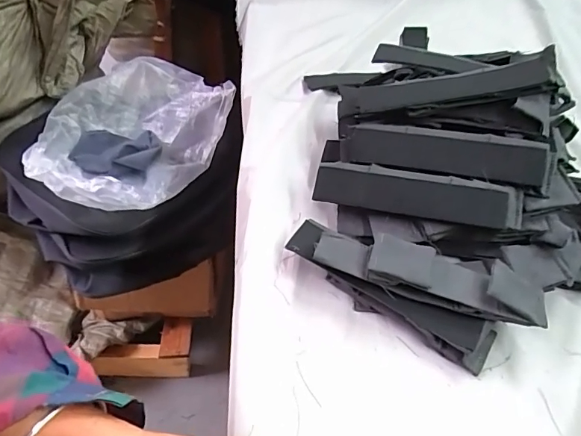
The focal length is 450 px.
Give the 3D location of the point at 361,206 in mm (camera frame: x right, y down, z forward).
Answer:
(73, -12, 457)

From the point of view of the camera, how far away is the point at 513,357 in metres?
0.386

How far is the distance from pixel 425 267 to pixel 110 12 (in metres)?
1.014

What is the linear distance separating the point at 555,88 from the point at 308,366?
1.216ft

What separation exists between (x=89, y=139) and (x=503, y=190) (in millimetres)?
835

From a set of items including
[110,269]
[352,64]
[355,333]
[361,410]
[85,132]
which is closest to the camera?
[361,410]

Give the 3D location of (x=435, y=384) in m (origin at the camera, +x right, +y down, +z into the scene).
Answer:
(0.117, 0.136, 0.364)

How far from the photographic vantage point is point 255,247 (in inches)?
17.90

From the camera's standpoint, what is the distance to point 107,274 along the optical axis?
2.804ft

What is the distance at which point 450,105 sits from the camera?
1.532 feet

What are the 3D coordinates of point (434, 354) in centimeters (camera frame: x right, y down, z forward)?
(12.2, 11.7, 38.2)

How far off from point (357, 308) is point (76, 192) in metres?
0.589

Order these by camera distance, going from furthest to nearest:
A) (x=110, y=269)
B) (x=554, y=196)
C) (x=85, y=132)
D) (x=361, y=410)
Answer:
(x=85, y=132) → (x=110, y=269) → (x=554, y=196) → (x=361, y=410)

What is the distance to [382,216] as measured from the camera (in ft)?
1.496

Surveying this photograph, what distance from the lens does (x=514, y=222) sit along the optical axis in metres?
0.421

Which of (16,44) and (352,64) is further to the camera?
(16,44)

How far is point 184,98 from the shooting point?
3.159ft

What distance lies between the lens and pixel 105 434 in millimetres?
215

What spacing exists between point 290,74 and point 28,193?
551 millimetres

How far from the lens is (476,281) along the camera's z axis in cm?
40.0

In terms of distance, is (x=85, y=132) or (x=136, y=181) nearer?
(x=136, y=181)

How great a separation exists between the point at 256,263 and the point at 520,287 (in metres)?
0.237

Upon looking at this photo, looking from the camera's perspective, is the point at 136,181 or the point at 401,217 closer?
the point at 401,217
